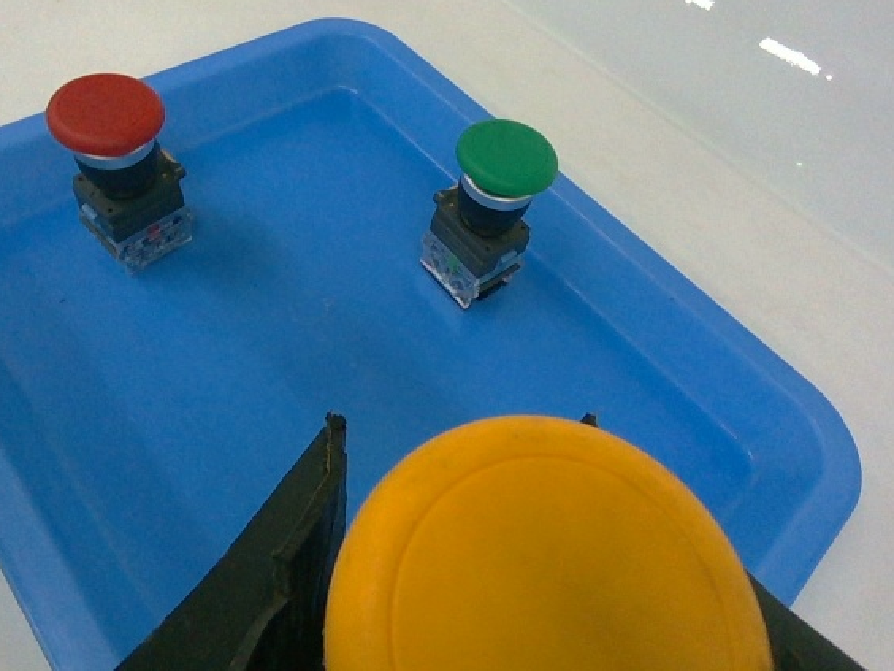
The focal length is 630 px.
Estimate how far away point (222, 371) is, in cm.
24.9
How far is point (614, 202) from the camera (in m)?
0.344
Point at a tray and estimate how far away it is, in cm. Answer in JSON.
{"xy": [118, 416], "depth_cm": 23.3}
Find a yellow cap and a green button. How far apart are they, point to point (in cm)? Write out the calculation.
Yellow cap: at (525, 543), depth ≈ 6.2 cm
Green button: at (508, 159), depth ≈ 23.2 cm
Gap in the image plane ≈ 8.2 cm
Depth gap = 23.2 - 6.2 = 17.0 cm
Distance = √(gap in the image plane² + depth gap²) = √(8.2² + 17.0²) = 18.9 cm
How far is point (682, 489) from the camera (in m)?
0.067
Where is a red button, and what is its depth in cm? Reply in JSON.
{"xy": [103, 115], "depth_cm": 21.7}
